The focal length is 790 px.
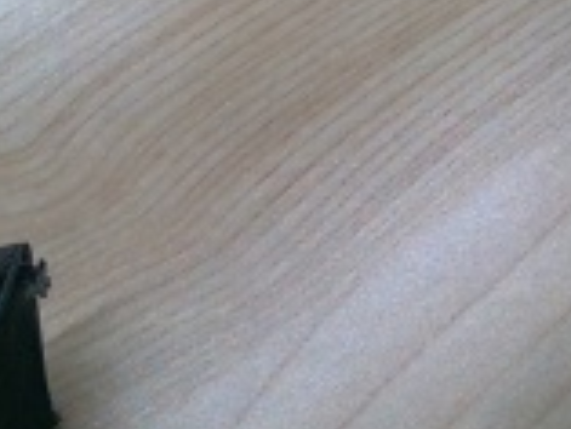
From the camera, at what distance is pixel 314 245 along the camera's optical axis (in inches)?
4.32

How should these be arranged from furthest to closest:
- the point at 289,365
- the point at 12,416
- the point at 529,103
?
the point at 529,103 → the point at 289,365 → the point at 12,416

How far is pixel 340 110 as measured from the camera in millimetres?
121

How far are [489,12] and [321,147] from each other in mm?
38

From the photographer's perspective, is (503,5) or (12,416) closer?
(12,416)

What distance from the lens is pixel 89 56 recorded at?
0.419 feet

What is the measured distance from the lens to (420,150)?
118 millimetres

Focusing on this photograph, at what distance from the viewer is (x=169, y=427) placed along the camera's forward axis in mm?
97

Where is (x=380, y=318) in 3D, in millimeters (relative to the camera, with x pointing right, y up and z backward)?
(13, -14, -104)

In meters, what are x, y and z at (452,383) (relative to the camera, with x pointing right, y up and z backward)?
(0.021, -0.022, -0.099)

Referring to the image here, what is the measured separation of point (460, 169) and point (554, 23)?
3.3 centimetres

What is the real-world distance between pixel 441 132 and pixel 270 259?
3.3 cm

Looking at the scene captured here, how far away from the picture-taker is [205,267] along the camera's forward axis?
0.108m

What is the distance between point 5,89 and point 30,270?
50 millimetres

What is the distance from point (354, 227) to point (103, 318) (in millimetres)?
36

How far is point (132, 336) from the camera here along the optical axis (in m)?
0.103

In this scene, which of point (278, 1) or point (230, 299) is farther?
point (278, 1)

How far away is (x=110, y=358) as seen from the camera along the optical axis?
0.102 m

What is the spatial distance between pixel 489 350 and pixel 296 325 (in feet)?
0.083

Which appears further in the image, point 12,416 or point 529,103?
point 529,103

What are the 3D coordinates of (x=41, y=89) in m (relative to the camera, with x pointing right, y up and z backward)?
(-0.038, 0.019, -0.125)

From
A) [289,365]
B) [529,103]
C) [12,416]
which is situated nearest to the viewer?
[12,416]

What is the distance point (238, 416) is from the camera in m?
0.097
